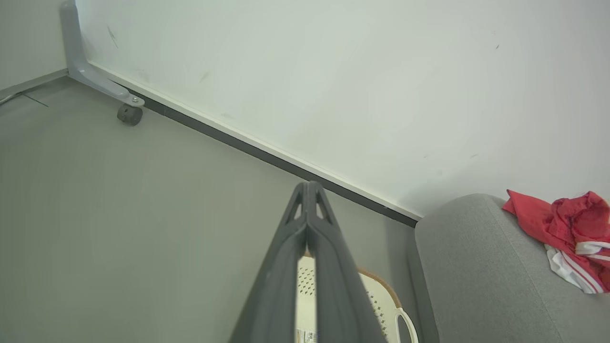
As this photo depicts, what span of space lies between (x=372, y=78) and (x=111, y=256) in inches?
26.62

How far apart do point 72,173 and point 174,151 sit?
221 mm

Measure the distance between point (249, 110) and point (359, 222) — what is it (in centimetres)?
49.5

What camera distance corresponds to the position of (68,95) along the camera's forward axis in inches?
22.67

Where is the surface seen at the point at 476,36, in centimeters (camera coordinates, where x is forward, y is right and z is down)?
(48.0, 36.9, -31.5)

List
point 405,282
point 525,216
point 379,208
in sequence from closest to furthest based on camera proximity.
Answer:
point 525,216
point 405,282
point 379,208

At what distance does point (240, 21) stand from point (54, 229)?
0.567 m

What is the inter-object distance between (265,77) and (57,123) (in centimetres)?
51.6

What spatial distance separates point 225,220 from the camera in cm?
56.9

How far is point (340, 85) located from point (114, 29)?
589mm

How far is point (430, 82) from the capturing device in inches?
21.63

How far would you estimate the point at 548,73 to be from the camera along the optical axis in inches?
19.76

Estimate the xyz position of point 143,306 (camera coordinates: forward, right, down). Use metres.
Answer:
(0.392, -0.291, 0.222)

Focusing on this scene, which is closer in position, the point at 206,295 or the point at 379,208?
the point at 206,295

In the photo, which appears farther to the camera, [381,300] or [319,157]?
[319,157]

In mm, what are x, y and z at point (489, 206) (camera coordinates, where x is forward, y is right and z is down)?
(553, 448, 63)

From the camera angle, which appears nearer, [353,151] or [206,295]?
[206,295]

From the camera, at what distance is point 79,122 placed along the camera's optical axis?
54.5cm

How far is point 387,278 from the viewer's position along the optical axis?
0.672 meters

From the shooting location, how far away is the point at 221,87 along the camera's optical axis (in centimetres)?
61.4

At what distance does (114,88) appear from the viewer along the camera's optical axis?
572 mm

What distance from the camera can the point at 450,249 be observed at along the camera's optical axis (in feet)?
1.830

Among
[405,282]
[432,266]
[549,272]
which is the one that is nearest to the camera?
[549,272]
